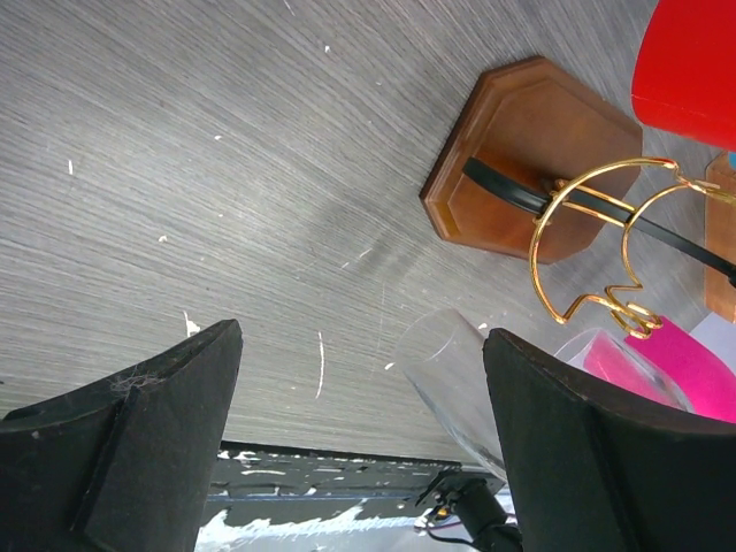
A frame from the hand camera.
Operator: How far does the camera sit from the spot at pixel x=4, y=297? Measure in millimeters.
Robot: 231
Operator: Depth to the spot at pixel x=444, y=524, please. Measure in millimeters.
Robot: 730
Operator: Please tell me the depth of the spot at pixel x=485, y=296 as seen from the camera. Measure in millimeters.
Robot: 424
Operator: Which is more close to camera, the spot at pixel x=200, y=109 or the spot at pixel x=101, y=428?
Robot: spot at pixel x=101, y=428
